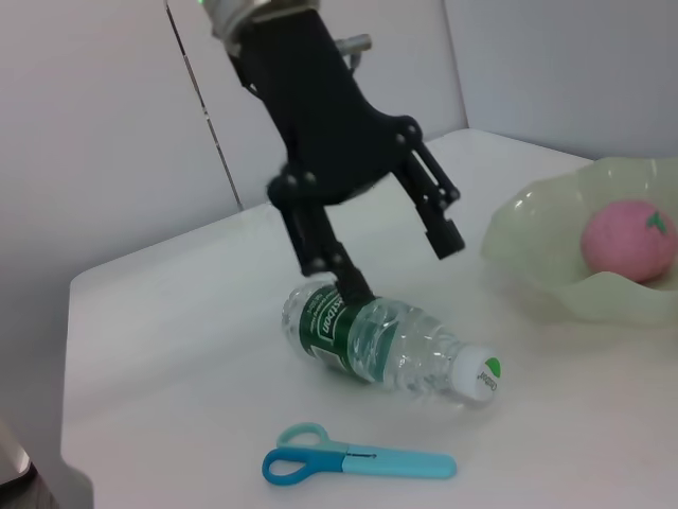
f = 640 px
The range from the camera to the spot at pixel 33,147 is 79.1 cm.
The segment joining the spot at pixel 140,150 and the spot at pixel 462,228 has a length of 44.1 cm.
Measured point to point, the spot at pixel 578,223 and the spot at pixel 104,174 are 58.7 cm apart.
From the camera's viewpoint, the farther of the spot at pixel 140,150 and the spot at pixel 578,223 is the spot at pixel 140,150.
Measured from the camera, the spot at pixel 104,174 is 83.3 cm away.
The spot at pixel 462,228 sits 66.2 cm from the camera.
